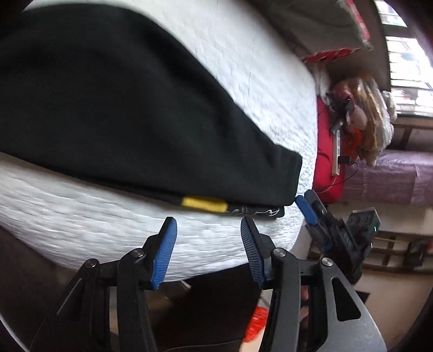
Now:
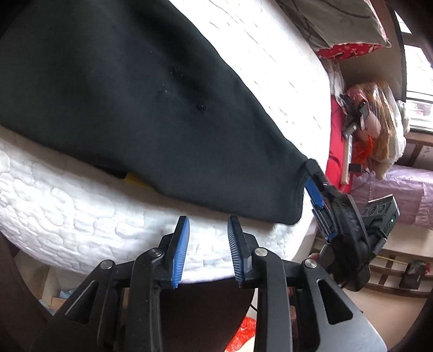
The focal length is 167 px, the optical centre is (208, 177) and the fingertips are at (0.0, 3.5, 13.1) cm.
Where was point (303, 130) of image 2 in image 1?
[290, 137]
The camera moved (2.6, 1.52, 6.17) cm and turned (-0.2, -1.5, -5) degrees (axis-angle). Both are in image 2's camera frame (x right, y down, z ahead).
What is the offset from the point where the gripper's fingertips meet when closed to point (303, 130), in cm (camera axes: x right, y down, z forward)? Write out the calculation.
In image 1: (290, 137)
Lens distortion: too large to triangulate
Estimated depth ~ 23.5 cm
Right of the camera ~ 15.5 cm
Down from the camera ~ -7.8 cm
From the fingertips = (right, down, depth) - fingertips = (15.5, -7.8, 23.5) - (0.0, 3.5, 13.1) = (15.5, -11.3, 10.4) cm
Is that point where the fingertips would close? no
